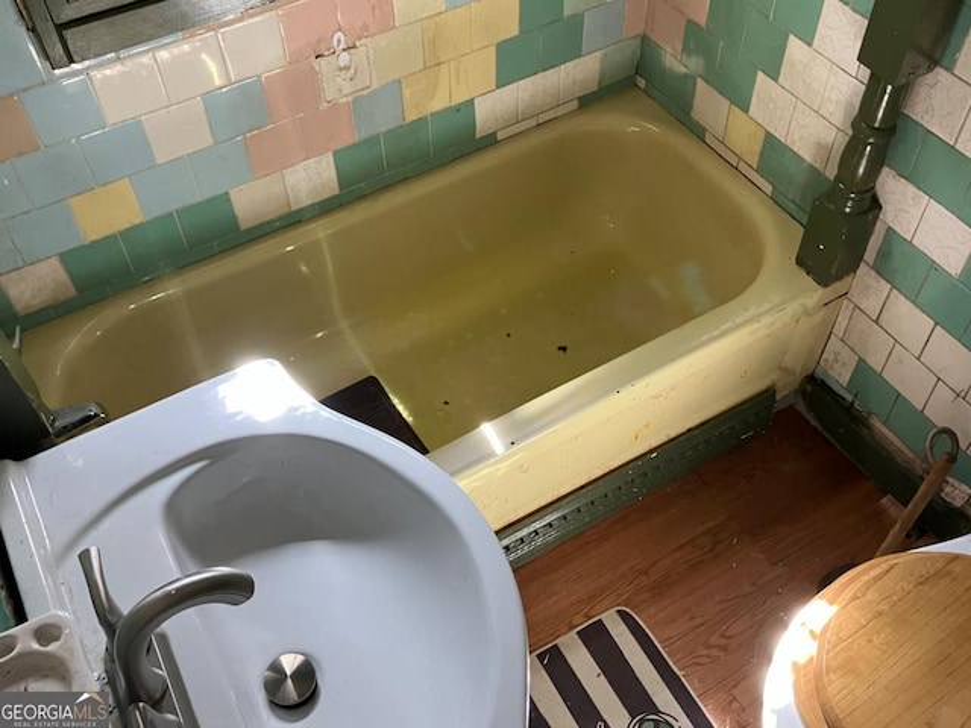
Pick the farther one: the white tile near 129,88 or the yellow stained bathtub interior near 461,284. Answer in JSON. Answer: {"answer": "yellow stained bathtub interior"}
check: width of the white tile near 129,88 < 0.23 feet? Answer in JSON. Answer: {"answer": false}
0.03 feet of clearance, enough for the faucet handle near 100,592? Answer in JSON. Answer: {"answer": false}
Before I do anything, I need to know how wide the yellow stained bathtub interior near 461,284 is. [feet] A rough figure will do. Answer in JSON. Answer: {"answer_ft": 2}
Estimate the true distance between the green tile near 791,173 and the yellow stained bathtub interior near 461,284. [feet] A rough figure will do. Answer in JSON. Answer: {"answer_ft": 2}
